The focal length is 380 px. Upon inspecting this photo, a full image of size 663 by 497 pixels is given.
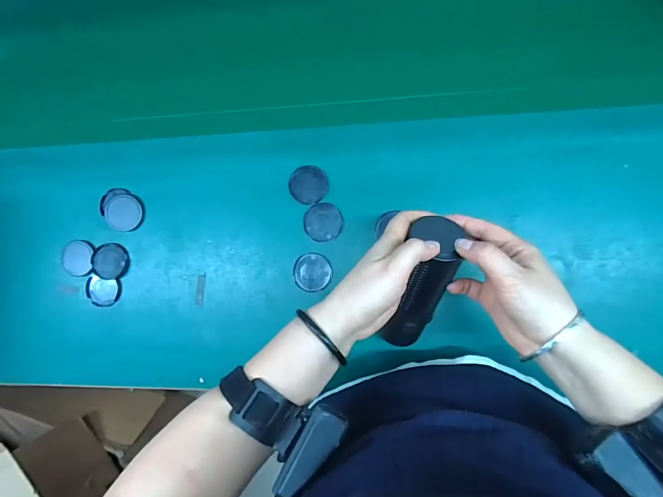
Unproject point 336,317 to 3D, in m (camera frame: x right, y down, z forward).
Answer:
(0.003, 0.056, 0.309)

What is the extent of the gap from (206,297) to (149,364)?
0.441 feet

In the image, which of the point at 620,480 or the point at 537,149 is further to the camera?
the point at 537,149

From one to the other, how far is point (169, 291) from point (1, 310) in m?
0.318

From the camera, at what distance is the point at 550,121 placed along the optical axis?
1.533ft

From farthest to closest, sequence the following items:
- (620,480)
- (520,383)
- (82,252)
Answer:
(82,252) > (520,383) > (620,480)

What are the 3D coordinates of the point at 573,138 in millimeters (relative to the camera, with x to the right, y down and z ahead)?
(290, -132, 463)

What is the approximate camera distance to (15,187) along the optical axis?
1.909 ft

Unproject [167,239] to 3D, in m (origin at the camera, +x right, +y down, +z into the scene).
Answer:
(-0.231, -0.013, 0.524)

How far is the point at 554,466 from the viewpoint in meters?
0.246

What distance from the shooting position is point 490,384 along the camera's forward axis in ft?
1.156

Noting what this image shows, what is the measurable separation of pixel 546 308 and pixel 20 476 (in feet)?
2.509

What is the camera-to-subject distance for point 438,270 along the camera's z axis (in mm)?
350

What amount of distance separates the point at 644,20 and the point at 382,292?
51.1cm

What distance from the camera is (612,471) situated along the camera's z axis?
0.785 ft

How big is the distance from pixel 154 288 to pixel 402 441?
1.307 ft

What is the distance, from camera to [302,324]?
0.308m

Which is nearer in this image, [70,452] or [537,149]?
[537,149]

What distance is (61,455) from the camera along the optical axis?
2.653 feet

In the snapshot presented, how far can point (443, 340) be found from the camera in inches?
19.49

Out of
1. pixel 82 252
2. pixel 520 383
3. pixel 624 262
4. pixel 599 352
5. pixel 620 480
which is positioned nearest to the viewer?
pixel 620 480

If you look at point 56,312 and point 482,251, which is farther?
point 56,312

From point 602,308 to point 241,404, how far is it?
428 millimetres
